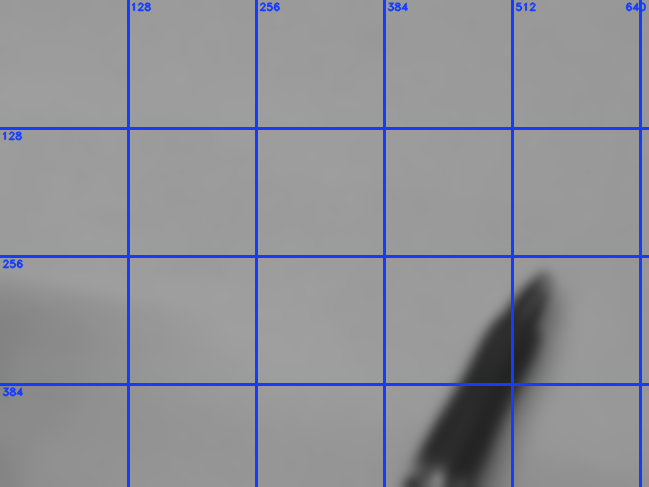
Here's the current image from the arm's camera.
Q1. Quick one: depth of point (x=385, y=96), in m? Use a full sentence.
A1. Point (x=385, y=96) is at a depth of 0.273 meters.

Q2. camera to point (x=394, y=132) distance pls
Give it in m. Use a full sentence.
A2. Point (x=394, y=132) sits 0.263 meters from the camera.

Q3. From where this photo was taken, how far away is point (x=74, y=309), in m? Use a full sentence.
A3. Point (x=74, y=309) appears at a camera distance of 0.238 meters.

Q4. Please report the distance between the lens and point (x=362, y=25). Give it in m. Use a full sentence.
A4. Point (x=362, y=25) sits 0.298 meters from the camera.

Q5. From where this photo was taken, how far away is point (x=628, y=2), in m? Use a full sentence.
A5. The range from the camera to point (x=628, y=2) is 0.283 meters.

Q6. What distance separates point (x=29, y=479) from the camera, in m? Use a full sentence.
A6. Judging by eye, point (x=29, y=479) is 0.205 meters from the camera.

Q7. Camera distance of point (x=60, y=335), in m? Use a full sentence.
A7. Looking through the camera, point (x=60, y=335) is about 0.232 meters away.

